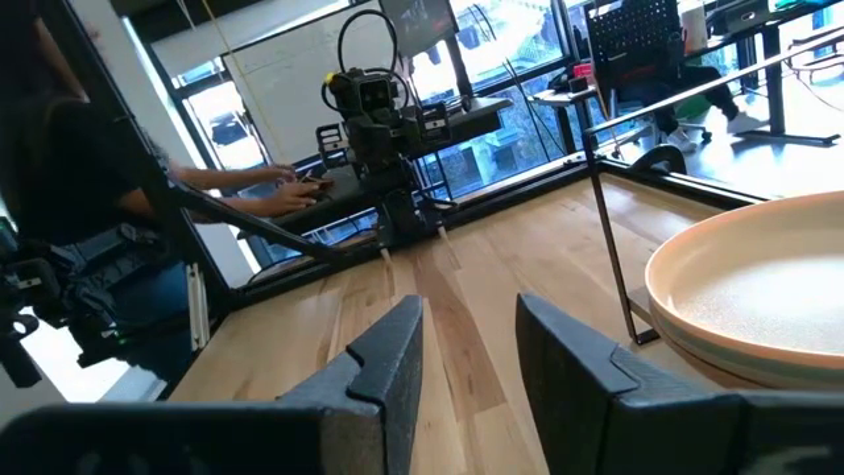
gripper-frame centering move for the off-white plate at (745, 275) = right 20 centimeters, then down 7 centimeters
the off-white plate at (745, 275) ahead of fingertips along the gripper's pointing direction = 16 centimeters
